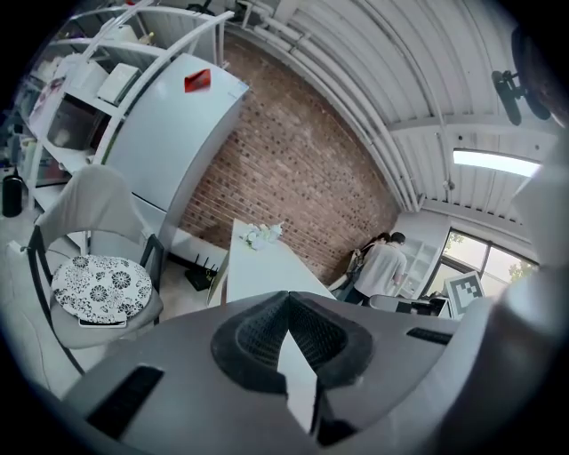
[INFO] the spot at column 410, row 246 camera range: 2.1 m
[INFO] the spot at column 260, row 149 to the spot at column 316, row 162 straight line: 0.7 m
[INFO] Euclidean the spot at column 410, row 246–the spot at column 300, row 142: 2.7 m
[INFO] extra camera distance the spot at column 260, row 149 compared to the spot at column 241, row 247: 0.6 m
